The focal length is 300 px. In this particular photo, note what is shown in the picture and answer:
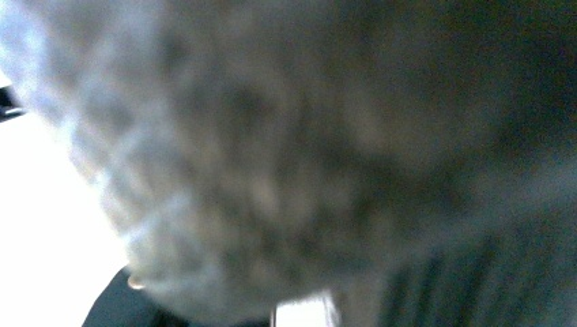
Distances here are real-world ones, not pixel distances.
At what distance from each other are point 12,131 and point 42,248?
220 millimetres

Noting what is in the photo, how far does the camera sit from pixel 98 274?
0.191 meters

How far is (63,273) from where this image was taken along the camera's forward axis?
193 millimetres

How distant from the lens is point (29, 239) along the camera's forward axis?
21.6 cm

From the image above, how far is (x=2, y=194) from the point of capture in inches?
10.07

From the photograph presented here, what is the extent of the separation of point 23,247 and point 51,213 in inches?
1.31

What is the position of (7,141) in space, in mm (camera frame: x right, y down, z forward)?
(-311, -25, 325)

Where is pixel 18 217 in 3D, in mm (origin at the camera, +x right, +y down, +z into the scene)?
(-216, 43, 234)

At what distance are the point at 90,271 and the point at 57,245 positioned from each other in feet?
0.135

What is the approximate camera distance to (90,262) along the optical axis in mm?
199

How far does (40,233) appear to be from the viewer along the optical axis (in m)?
0.220

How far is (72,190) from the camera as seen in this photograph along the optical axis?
0.844 ft

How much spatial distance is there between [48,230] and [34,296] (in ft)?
0.187

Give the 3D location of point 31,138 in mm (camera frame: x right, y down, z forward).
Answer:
(-288, -29, 329)

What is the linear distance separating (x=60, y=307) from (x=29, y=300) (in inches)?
0.88

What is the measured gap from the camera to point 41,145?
31.7 cm

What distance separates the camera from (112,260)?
0.199m
